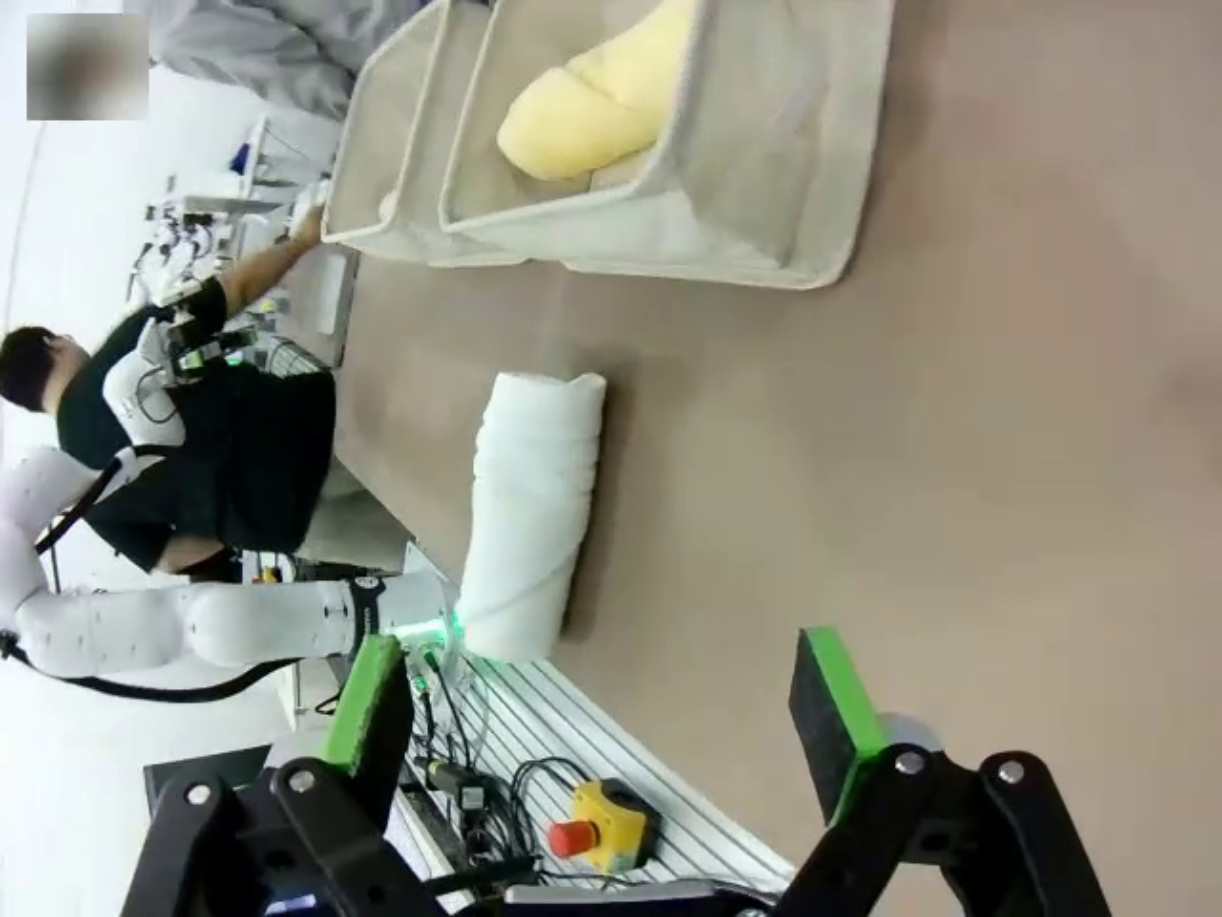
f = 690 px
**is the white towel located at (533,509) thinner than 15 cm across**
yes

**Work out which of the pale yellow towel located at (594,94) and the white towel located at (533,509) is closer to the camera.**
the pale yellow towel

**how long is the white towel located at (533,509)
Use cm.**
20.5 cm

